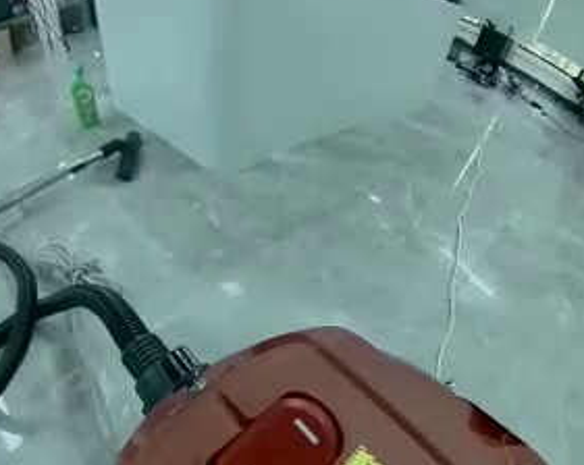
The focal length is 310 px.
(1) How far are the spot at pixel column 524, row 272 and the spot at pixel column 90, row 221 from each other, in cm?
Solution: 133
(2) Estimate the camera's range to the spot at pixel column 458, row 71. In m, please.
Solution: 3.06
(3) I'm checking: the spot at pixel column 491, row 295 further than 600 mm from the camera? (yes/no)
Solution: yes
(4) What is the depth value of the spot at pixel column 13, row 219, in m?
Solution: 0.74
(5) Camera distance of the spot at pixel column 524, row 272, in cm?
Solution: 93
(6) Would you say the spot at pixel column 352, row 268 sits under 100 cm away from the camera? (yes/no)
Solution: yes
